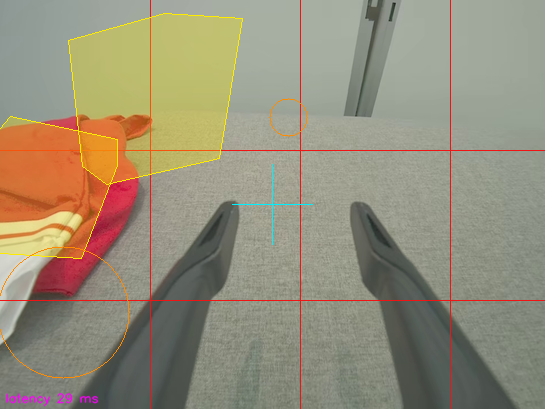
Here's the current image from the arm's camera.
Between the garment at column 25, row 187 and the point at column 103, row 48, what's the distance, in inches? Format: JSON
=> {"result_in": 21.4}
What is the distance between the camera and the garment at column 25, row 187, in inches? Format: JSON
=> {"result_in": 7.9}
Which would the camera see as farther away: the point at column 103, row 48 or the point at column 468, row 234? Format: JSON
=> {"result": "point at column 103, row 48"}
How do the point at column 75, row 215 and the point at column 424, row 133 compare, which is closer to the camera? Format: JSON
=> {"result": "point at column 75, row 215"}
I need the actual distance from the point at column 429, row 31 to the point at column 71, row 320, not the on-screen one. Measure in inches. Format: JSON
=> {"result_in": 30.2}
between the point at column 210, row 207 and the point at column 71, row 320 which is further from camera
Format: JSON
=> {"result": "point at column 210, row 207"}
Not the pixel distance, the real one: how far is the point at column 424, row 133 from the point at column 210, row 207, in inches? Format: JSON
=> {"result_in": 11.8}
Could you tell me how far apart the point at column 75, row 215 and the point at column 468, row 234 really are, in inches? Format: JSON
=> {"result_in": 11.5}
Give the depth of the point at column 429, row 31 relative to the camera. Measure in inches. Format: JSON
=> {"result_in": 22.5}
